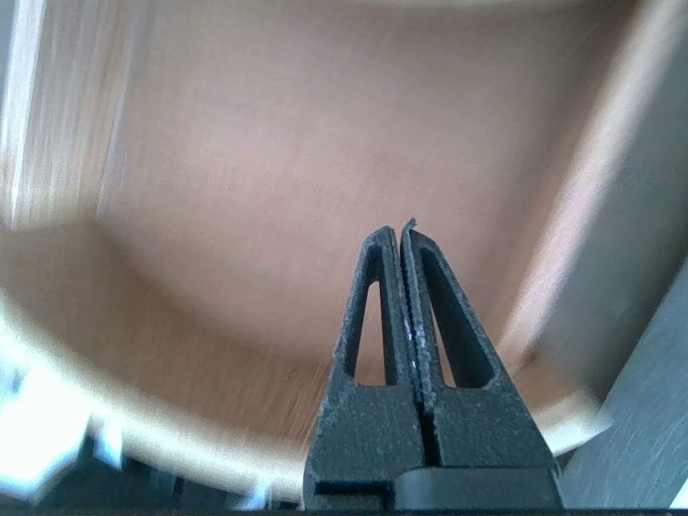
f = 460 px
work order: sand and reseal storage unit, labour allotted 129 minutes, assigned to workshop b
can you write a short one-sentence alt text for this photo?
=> a closed black robot gripper points into a blurry, brown, open container with raised sides.
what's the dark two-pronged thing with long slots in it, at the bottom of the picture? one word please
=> gripper
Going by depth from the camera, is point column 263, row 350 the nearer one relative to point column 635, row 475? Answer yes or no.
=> yes
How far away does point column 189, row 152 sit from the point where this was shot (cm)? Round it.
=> That's 28 cm.
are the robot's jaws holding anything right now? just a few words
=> nothing, they're closed and empty
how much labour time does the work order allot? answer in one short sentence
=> the work order allots 129 minutes of labour.
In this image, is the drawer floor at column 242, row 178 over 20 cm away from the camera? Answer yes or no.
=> yes
